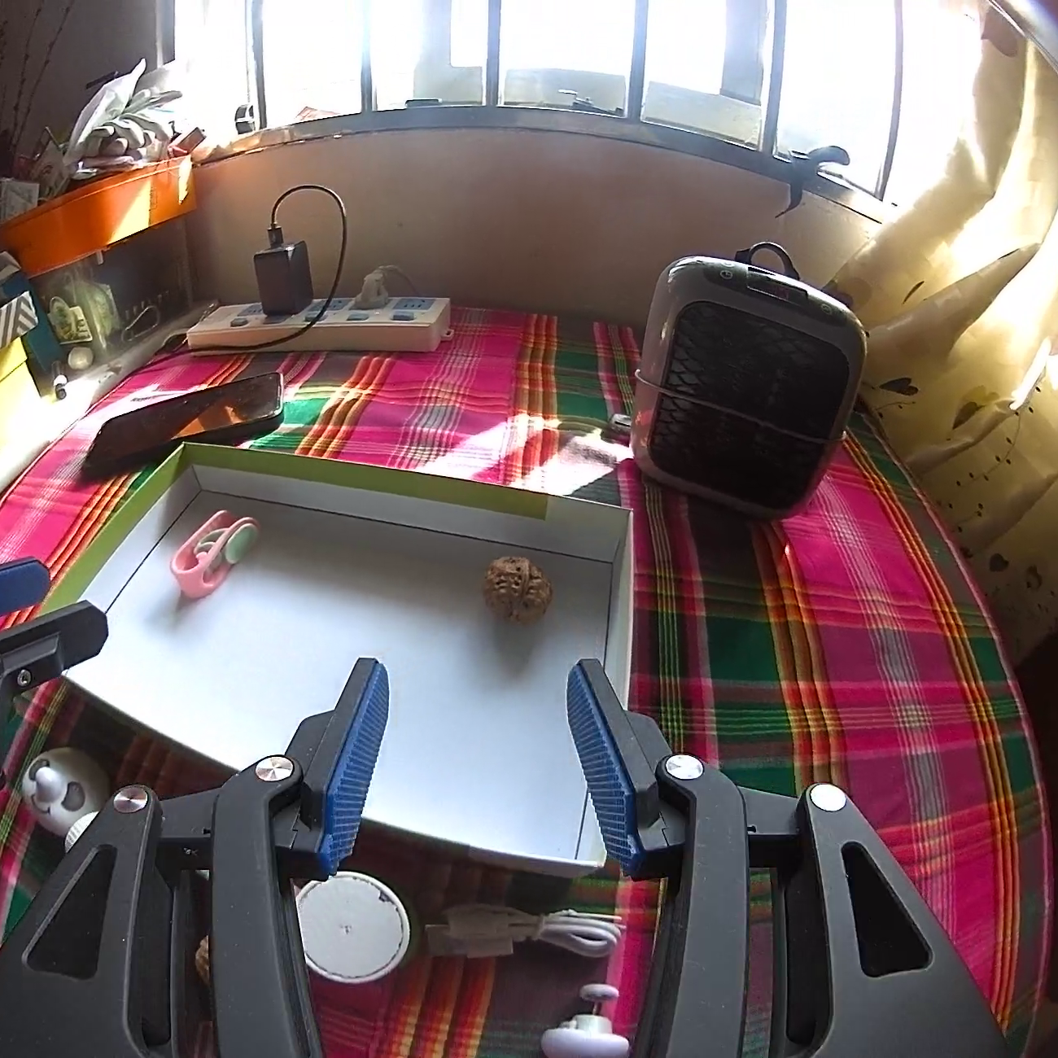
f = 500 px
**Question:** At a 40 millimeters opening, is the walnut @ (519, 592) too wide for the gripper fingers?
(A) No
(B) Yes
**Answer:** A

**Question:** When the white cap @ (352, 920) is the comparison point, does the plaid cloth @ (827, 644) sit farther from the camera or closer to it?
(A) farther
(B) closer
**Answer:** A

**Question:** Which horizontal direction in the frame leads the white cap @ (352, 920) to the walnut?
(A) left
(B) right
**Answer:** B

